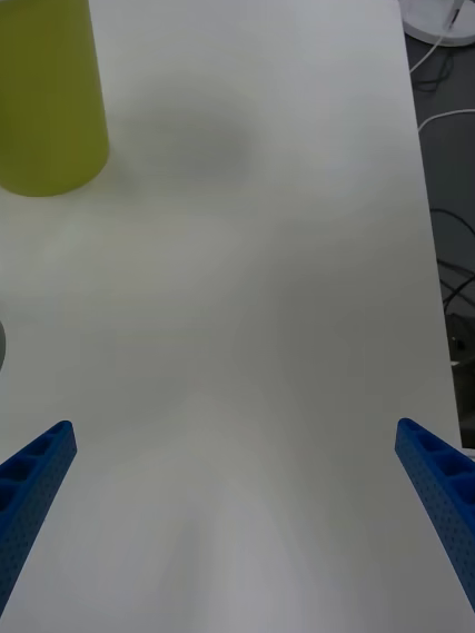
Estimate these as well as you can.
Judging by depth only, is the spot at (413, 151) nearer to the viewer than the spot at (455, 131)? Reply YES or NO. YES.
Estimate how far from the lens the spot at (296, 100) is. 0.633 m.
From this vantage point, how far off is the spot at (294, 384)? 0.423 m.
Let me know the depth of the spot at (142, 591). 0.346 m.
